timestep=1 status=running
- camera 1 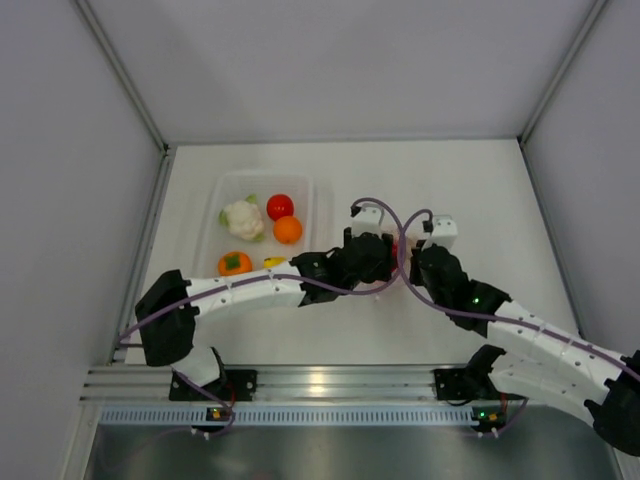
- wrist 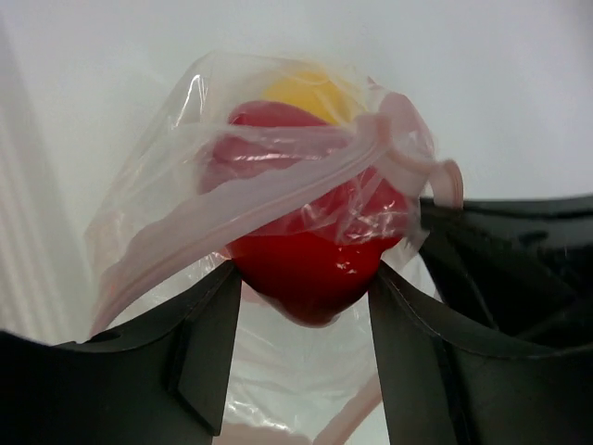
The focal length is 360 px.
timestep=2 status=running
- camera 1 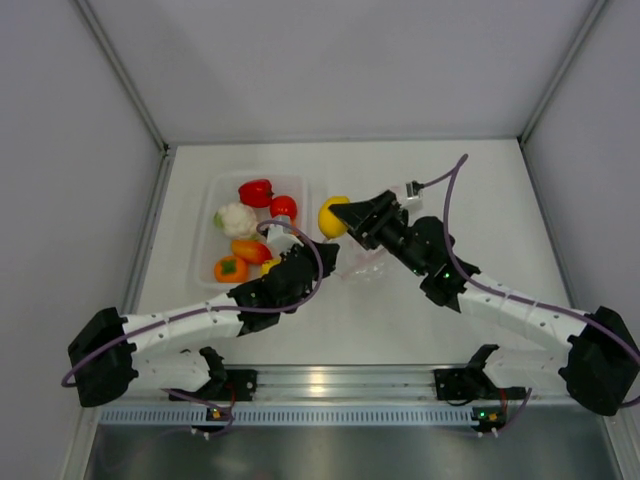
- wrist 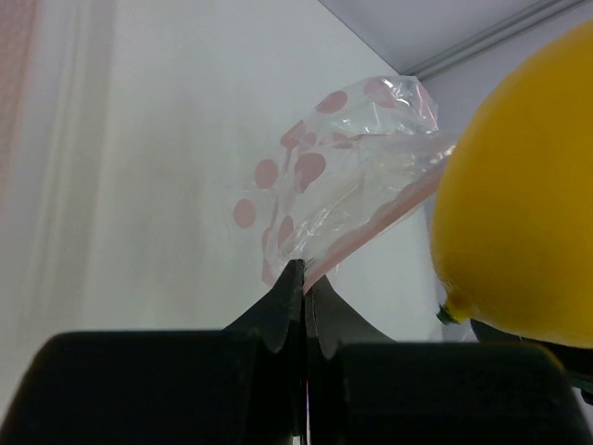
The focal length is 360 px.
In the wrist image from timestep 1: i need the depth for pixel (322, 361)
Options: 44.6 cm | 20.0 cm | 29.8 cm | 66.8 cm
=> 29.8 cm
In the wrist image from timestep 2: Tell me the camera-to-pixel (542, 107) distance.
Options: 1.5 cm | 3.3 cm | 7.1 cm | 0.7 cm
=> 7.1 cm
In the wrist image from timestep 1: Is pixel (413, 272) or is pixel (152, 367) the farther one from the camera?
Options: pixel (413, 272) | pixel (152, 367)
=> pixel (413, 272)
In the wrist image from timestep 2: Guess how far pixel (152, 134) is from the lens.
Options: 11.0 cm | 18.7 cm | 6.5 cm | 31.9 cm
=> 31.9 cm
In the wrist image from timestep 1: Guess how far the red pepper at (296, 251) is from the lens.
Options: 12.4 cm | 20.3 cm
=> 12.4 cm
